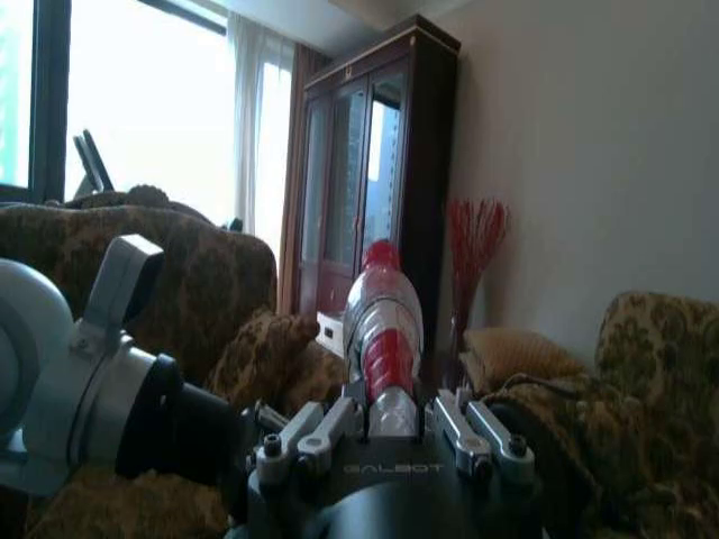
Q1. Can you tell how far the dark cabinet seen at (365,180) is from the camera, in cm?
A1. 272.1 cm.

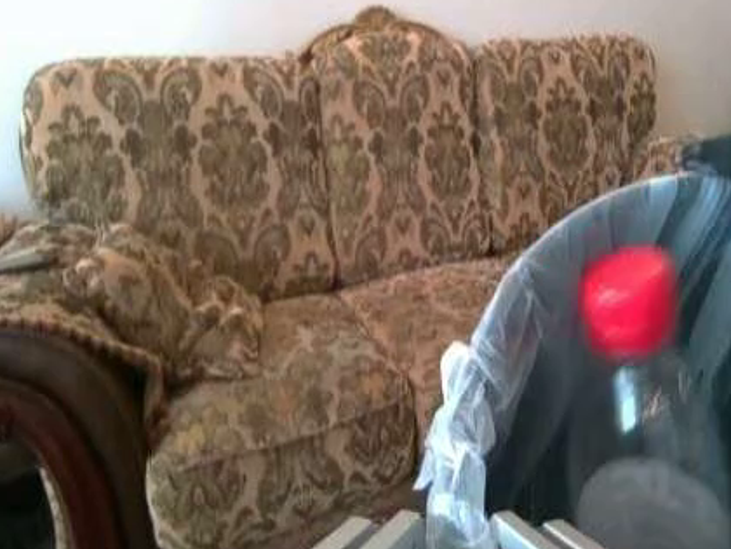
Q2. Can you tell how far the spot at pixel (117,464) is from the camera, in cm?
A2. 105.8 cm.

